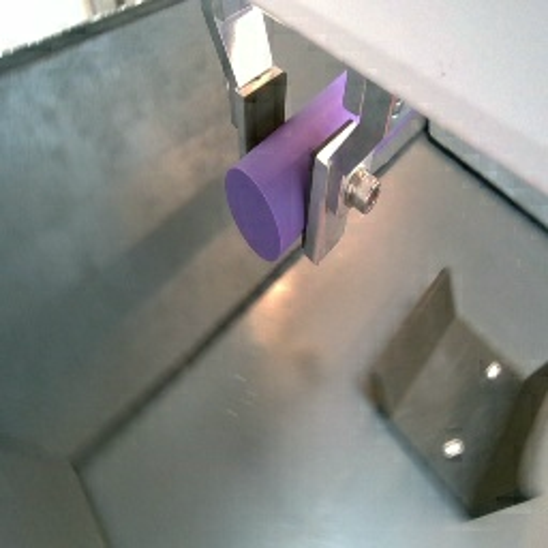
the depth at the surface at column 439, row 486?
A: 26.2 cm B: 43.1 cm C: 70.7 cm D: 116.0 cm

A

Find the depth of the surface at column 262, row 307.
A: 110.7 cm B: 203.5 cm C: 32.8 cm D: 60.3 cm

C

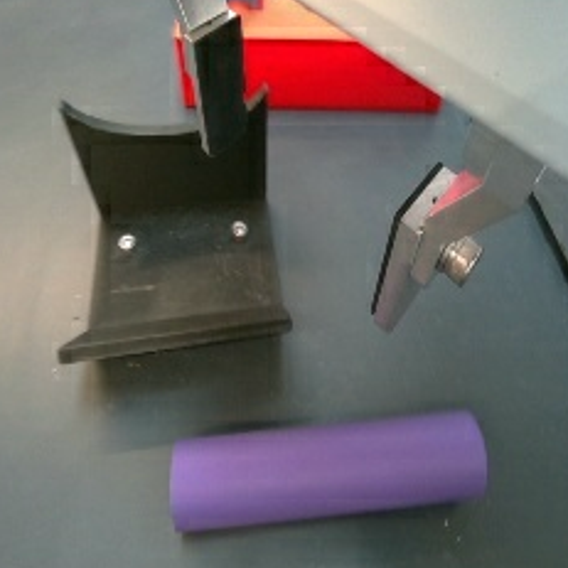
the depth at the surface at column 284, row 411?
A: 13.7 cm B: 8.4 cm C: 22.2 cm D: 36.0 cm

C

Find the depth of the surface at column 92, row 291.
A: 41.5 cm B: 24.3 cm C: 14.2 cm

B

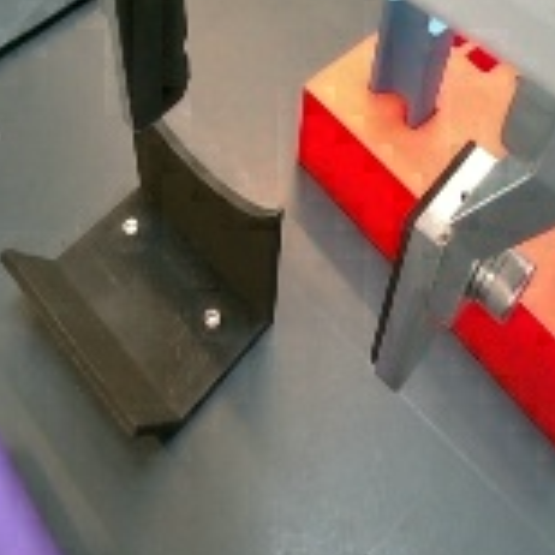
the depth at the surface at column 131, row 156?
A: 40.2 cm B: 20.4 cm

A

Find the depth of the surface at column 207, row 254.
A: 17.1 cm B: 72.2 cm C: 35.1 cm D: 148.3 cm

C

